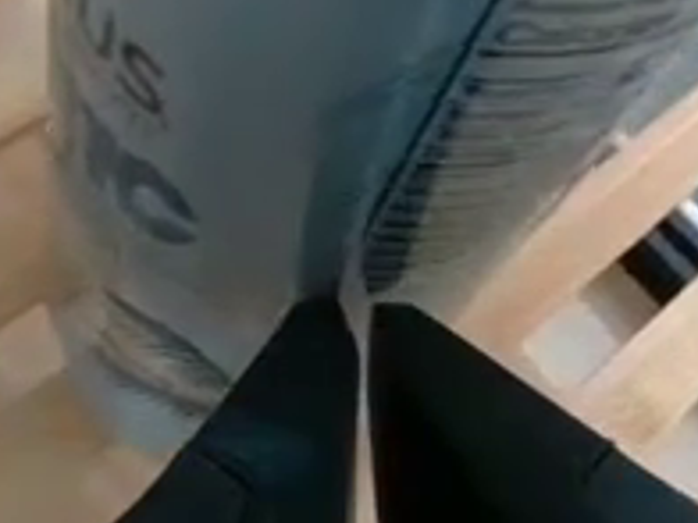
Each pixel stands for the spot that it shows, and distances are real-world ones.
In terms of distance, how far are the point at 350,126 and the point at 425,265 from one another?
0.027 metres

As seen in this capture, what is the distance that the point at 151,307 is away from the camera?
13.6 centimetres

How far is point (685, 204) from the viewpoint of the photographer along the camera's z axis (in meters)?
0.228

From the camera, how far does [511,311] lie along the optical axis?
0.677 ft

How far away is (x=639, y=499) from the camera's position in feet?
0.229

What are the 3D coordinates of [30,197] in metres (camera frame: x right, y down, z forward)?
(-0.054, -0.011, 0.194)

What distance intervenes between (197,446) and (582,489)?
0.024 meters

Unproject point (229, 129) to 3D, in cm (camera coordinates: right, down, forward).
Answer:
(-1.0, -1.1, 9.8)

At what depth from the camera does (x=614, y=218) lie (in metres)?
0.218

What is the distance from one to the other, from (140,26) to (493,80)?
2.9cm

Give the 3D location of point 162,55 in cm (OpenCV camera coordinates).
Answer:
(-1.6, -1.7, 9.5)

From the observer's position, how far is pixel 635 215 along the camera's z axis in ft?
0.721

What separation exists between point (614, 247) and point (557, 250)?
0.011m

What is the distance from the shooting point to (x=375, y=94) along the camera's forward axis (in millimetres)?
90

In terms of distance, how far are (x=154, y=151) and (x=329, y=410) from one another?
37mm

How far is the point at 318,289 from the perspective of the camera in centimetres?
11.9

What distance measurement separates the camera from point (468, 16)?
0.082 meters
